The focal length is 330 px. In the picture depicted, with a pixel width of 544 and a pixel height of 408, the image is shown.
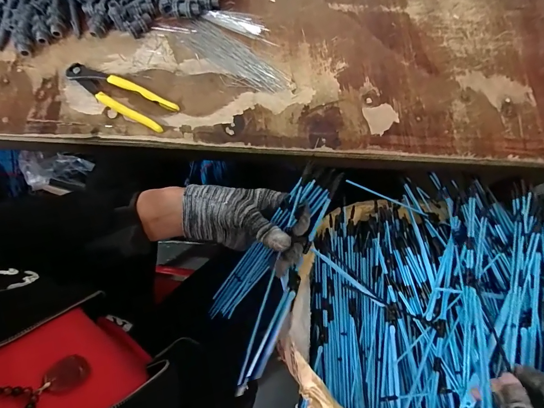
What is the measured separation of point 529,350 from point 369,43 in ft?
1.43

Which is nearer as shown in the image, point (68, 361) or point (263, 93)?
point (68, 361)

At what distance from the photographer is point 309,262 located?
0.45 metres

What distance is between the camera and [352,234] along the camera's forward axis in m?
0.46

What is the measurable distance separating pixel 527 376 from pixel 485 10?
1.627 ft

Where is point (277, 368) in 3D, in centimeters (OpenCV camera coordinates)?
(1.8, 54.6, 109.0)

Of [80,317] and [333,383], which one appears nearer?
[80,317]

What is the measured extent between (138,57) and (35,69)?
15.3 centimetres

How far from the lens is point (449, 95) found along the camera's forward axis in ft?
1.48

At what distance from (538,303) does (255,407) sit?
915 mm

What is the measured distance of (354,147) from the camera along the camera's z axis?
0.43 meters

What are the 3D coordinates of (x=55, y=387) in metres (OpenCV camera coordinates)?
(-0.151, 0.128, 0.228)

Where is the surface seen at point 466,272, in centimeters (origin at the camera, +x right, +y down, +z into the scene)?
(23.8, 8.5, 40.2)

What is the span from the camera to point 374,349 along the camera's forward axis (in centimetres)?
41.6

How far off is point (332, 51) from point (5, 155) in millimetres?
1198

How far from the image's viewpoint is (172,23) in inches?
19.53

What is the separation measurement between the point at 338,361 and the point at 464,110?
0.37 meters

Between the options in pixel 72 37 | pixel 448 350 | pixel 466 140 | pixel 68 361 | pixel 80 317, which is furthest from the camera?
pixel 72 37

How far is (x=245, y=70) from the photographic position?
0.47 metres

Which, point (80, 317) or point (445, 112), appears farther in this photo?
point (445, 112)

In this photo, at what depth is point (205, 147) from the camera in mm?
444

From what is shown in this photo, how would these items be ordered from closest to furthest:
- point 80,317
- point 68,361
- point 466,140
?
1. point 68,361
2. point 80,317
3. point 466,140

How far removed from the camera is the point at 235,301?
438mm
